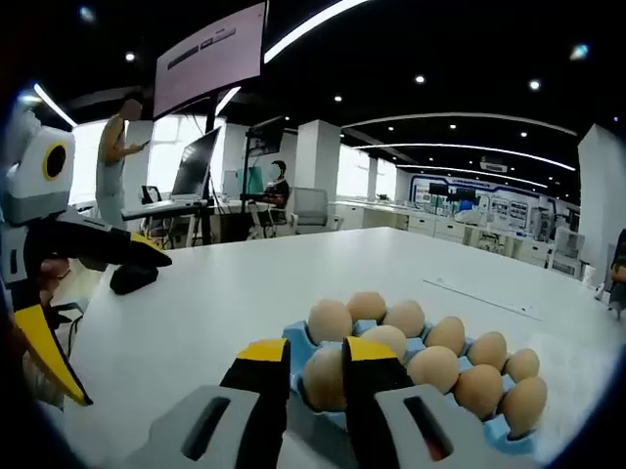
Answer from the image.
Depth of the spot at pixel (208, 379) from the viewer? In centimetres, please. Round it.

13 centimetres.

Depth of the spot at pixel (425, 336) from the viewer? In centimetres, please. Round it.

16 centimetres.

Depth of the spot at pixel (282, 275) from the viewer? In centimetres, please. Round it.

38 centimetres.

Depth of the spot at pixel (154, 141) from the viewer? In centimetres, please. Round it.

292 centimetres.

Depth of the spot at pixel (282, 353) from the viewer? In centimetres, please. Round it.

8 centimetres.

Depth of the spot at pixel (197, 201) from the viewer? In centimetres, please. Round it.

52 centimetres.

